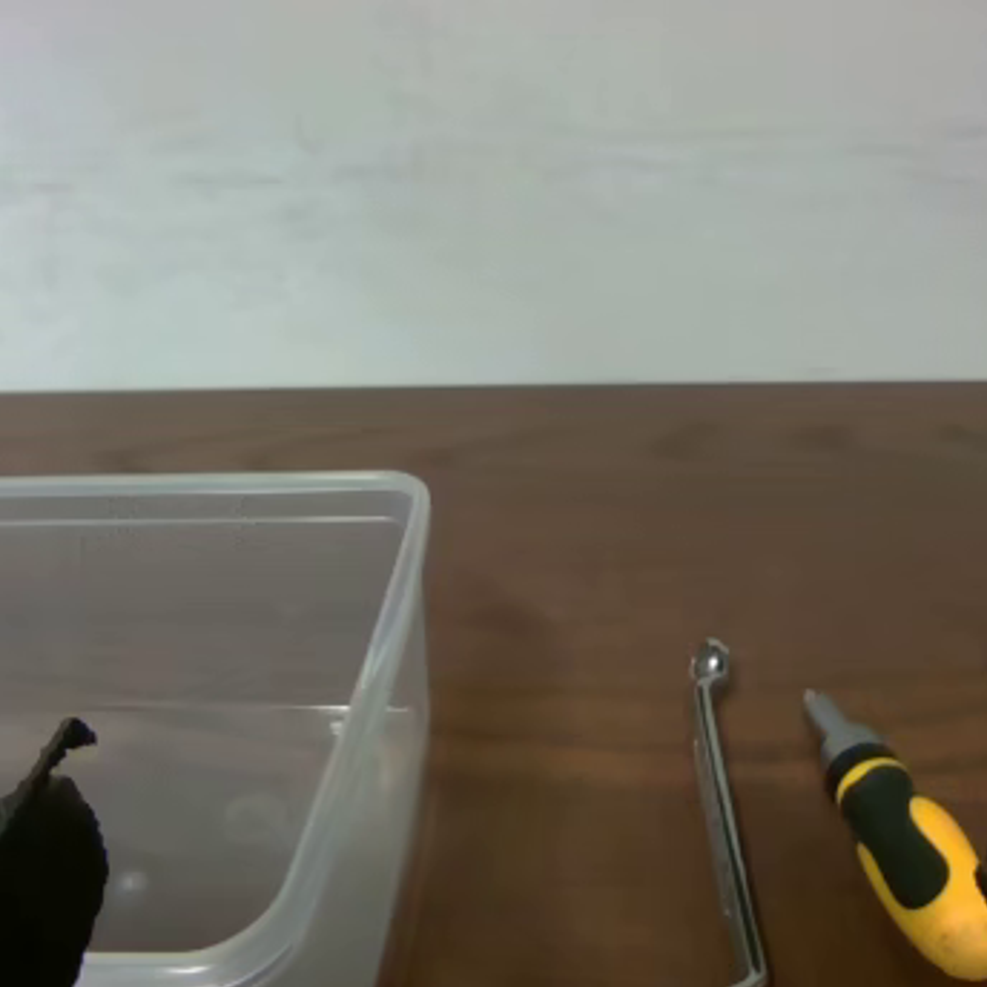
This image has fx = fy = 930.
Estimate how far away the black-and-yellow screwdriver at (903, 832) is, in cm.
26.7
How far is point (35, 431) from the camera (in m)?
0.60
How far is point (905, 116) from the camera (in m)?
0.51
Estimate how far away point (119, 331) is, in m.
0.63
